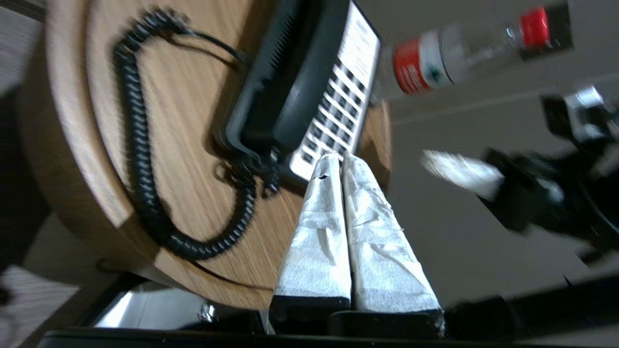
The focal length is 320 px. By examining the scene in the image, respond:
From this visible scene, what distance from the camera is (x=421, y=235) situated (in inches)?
41.32

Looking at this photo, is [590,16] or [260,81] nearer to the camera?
[260,81]

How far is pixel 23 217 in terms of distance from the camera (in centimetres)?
62.6

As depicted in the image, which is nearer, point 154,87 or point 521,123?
point 154,87

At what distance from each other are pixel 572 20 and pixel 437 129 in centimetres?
49.7

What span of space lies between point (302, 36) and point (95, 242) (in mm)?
230

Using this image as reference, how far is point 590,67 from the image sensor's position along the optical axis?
792 mm

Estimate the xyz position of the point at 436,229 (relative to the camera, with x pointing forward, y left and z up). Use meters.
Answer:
(1.023, -0.405, -0.161)

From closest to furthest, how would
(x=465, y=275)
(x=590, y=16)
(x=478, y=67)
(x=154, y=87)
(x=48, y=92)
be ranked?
(x=48, y=92) → (x=154, y=87) → (x=478, y=67) → (x=590, y=16) → (x=465, y=275)

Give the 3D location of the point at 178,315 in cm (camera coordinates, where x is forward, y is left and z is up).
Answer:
(55.9, 23.9, -24.2)

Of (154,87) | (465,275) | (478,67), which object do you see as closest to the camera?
(154,87)

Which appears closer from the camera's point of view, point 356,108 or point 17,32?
point 356,108

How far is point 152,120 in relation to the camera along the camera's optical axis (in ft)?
0.744

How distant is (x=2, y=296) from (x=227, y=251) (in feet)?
2.130

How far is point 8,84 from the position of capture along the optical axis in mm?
643

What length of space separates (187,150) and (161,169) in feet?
0.086

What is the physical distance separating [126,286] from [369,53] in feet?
1.934

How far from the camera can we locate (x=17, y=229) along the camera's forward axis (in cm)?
62.0

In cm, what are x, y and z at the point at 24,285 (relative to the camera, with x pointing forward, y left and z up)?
(62.7, 57.8, -21.2)

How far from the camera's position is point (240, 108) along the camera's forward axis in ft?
0.794

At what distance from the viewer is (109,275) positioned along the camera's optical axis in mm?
734

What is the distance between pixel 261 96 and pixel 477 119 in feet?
3.150

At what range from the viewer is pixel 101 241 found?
0.764 ft
